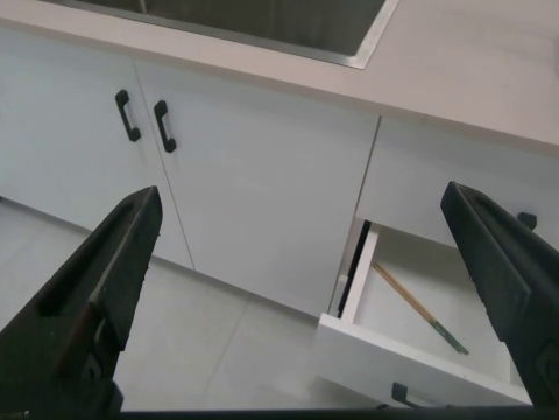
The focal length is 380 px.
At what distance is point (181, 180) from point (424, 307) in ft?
1.785

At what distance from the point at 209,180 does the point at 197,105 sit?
0.169 m

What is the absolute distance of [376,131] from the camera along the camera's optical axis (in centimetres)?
53.0

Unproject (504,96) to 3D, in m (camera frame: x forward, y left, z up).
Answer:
(0.509, -0.293, 0.149)

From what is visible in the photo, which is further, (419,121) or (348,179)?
(348,179)

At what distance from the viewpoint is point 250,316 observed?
1109mm

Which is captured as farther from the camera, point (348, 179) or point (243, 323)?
point (243, 323)

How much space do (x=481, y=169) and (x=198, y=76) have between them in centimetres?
41.5

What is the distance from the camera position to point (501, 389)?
50.8cm

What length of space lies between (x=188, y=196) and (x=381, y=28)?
481mm

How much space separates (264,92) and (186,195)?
34.6 cm

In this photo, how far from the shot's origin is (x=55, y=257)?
1193 millimetres

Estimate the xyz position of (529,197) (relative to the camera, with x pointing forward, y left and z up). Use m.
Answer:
(0.517, -0.330, 0.016)

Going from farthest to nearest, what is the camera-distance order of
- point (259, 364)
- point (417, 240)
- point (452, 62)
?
point (259, 364), point (417, 240), point (452, 62)

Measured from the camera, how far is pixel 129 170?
822 mm

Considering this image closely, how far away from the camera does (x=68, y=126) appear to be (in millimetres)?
789

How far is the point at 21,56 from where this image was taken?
2.249 ft

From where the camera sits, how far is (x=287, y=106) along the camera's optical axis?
1.803 feet

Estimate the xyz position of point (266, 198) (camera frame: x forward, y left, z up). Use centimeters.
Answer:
(72.3, 2.8, 2.2)

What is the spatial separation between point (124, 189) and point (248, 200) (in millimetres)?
330

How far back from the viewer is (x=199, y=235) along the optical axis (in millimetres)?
908

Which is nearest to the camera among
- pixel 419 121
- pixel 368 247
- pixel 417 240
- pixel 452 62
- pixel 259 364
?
pixel 419 121

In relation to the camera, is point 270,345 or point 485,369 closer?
point 485,369
